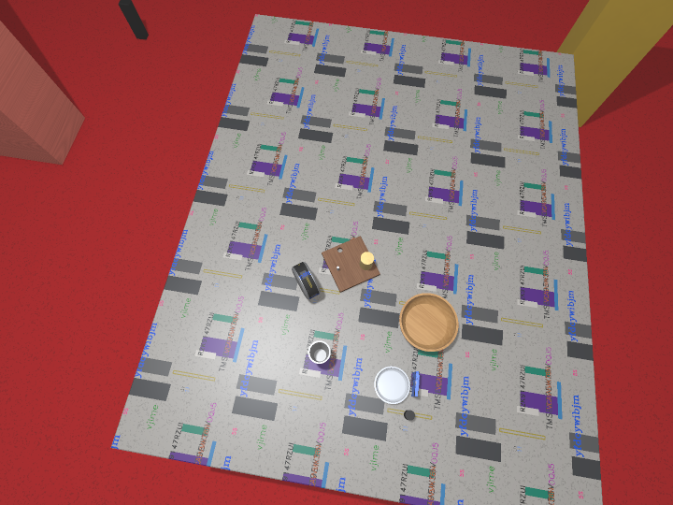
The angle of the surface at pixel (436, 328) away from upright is 90 degrees.
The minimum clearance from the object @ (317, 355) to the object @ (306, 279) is 0.100 m.
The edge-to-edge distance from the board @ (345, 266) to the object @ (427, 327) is 0.095 m.
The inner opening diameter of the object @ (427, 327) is 0.123 m.
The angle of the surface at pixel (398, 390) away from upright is 89 degrees.
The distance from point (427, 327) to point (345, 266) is 0.240 m.
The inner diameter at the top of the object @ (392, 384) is 0.072 m.
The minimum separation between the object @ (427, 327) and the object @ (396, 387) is 0.057 m.
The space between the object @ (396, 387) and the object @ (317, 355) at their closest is 0.113 m.
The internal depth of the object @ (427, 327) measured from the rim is 0.029 m.
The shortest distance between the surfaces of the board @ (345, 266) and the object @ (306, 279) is 0.046 m.
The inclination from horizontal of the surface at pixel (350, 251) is 0 degrees.
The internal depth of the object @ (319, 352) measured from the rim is 0.057 m.
